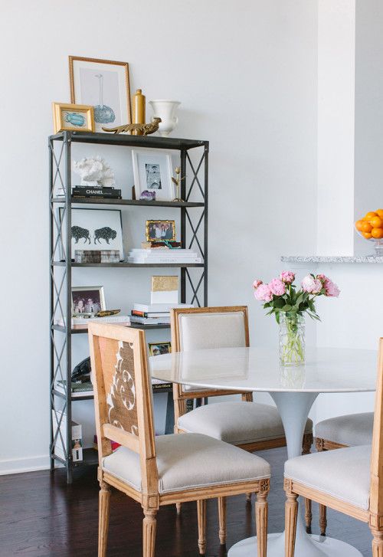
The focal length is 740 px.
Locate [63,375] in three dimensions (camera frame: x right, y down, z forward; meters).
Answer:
(-0.68, 0.51, 3.89)

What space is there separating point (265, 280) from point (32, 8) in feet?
6.67

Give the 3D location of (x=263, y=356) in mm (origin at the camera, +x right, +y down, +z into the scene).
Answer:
(290, 313, 2955)

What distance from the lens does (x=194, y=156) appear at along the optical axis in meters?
4.26

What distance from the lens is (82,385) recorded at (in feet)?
12.3

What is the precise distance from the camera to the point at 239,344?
339 cm

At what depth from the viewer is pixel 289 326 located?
2684mm

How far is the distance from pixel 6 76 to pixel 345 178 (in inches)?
80.6

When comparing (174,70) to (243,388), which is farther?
(174,70)

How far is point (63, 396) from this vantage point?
3668 mm

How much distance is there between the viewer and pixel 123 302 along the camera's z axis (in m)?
4.09

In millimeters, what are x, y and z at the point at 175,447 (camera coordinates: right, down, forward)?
(-54, 556, 2436)

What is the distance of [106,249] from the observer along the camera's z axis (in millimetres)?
3895

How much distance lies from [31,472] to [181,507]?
37.2 inches

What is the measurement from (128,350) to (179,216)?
202 centimetres

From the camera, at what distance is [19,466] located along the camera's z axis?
3828 mm

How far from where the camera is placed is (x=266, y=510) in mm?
2439

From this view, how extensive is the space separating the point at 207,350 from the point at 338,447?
2.19 feet

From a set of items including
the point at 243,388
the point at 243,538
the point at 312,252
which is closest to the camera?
the point at 243,388

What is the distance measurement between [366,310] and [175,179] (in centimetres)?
133

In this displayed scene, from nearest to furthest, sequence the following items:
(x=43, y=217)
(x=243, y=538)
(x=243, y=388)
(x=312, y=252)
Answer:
1. (x=243, y=388)
2. (x=243, y=538)
3. (x=43, y=217)
4. (x=312, y=252)

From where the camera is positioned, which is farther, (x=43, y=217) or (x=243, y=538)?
(x=43, y=217)
